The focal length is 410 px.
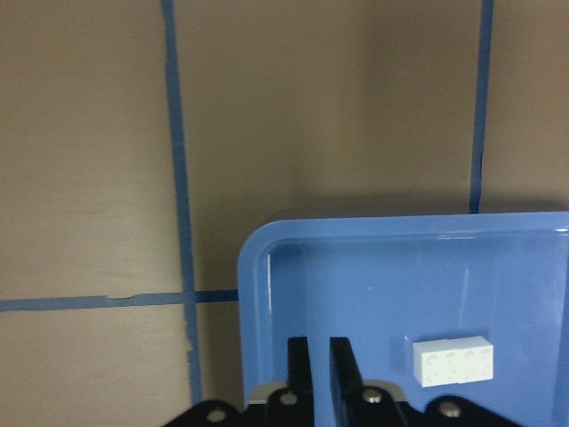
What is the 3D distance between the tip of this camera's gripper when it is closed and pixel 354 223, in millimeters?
161

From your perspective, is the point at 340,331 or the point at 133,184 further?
the point at 340,331

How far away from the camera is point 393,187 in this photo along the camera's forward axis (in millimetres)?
339

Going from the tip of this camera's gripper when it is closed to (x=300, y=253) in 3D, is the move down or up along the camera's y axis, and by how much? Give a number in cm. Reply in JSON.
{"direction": "up", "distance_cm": 2.6}

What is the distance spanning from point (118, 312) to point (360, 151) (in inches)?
9.18

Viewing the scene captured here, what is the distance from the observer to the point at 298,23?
30.9 centimetres

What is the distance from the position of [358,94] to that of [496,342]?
0.833 ft

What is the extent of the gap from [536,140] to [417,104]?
109mm

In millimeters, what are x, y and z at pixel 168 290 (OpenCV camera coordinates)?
(-95, 61, 332)

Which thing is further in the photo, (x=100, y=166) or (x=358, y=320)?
(x=358, y=320)

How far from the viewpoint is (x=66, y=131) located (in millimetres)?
303

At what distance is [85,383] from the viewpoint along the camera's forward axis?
339 millimetres

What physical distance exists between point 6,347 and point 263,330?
0.204 m

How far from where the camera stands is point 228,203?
32.6cm

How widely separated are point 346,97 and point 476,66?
10.9cm

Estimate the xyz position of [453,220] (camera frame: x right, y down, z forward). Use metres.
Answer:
(0.128, 0.004, 0.316)

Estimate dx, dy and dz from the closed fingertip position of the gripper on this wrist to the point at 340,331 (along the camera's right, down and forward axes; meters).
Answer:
(0.034, 0.042, 0.194)

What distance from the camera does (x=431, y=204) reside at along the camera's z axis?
13.57 inches

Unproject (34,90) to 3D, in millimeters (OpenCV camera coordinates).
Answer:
(-182, -90, 296)

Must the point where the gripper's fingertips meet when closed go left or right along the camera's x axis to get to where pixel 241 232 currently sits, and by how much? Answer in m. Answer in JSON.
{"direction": "left", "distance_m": 0.049}

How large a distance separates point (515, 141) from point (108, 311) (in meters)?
0.361

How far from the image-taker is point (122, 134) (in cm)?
30.8

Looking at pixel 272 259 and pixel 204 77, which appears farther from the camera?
pixel 272 259

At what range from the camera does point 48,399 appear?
0.338 meters

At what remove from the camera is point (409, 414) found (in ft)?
0.366
